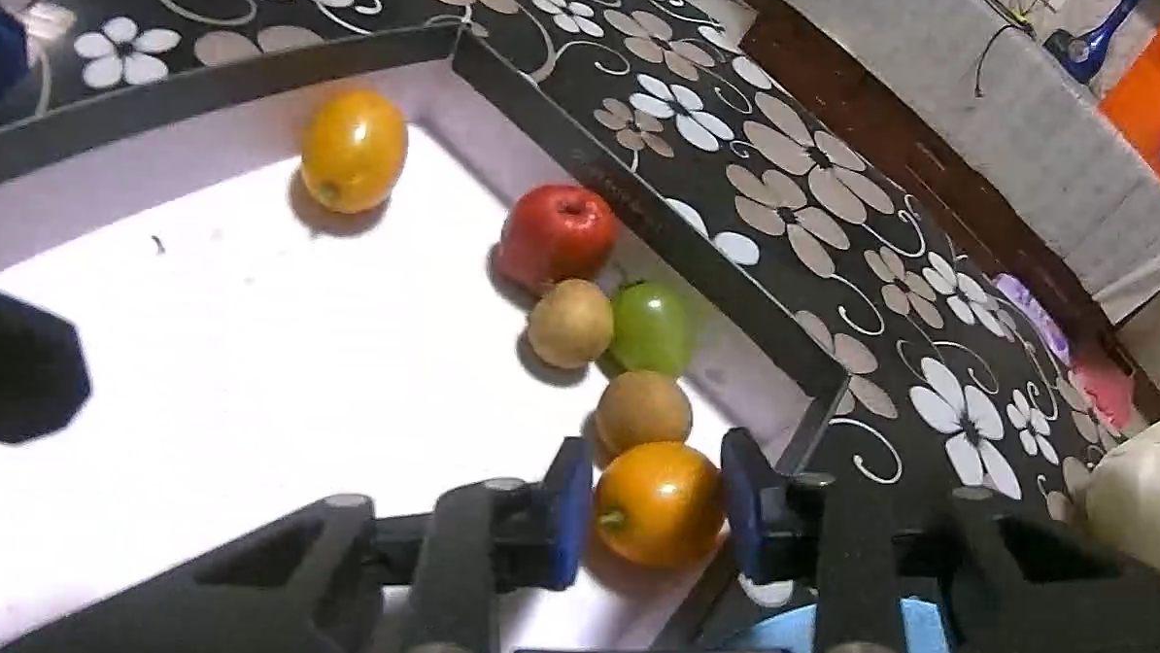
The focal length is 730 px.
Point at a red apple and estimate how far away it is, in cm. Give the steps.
Location: (557, 235)
Endpoints: (532, 293), (580, 186)
Apparent span = √((580 − 532)² + (293 − 186)²) = 117 px
Physical span ≈ 3.4 cm
Depth = focal length × physical span ÷ apparent span = 730 × 3.4 ÷ 117 = 21.2 cm
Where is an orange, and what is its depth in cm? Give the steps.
Location: (660, 494)
Endpoints: (659, 442), (659, 567)
Apparent span = 567 − 442 = 125 px
Physical span ≈ 2.6 cm
Depth = focal length × physical span ÷ apparent span = 730 × 2.6 ÷ 125 = 15.2 cm
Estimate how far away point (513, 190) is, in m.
0.241
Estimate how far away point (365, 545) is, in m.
0.086
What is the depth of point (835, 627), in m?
0.062
